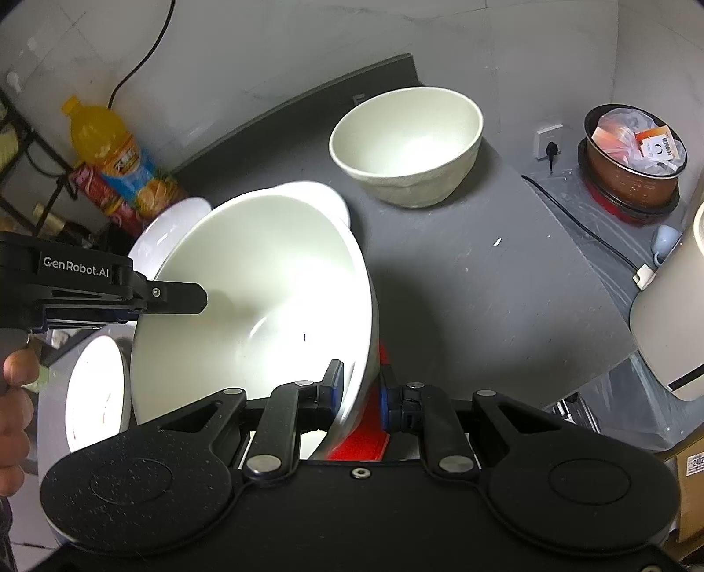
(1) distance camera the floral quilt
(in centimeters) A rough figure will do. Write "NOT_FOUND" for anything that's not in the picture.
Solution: NOT_FOUND
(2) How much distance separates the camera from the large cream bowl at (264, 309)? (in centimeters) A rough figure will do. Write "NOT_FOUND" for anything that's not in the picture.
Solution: approx. 20 cm
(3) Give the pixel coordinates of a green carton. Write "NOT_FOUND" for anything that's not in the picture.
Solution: NOT_FOUND
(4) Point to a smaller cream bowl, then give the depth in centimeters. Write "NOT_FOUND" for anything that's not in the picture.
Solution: (404, 141), 34 cm
